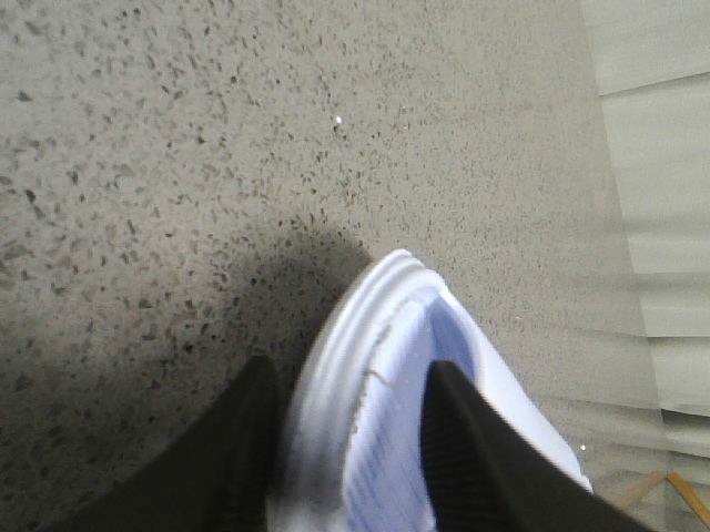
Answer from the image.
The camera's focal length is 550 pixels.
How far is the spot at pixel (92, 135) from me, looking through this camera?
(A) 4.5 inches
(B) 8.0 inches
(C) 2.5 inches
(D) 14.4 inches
(A)

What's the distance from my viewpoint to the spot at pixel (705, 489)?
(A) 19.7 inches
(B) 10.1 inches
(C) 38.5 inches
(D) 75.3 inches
(C)

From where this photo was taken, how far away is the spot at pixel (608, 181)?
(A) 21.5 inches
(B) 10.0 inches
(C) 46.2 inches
(A)

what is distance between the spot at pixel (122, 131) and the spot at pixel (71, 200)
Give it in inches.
0.8 inches

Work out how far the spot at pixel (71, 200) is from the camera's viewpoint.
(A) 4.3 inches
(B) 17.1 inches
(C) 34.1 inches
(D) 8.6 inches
(A)

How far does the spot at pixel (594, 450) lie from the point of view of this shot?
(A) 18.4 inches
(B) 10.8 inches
(A)

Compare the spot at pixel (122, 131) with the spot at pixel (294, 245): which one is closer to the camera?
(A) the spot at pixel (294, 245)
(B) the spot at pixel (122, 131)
(B)

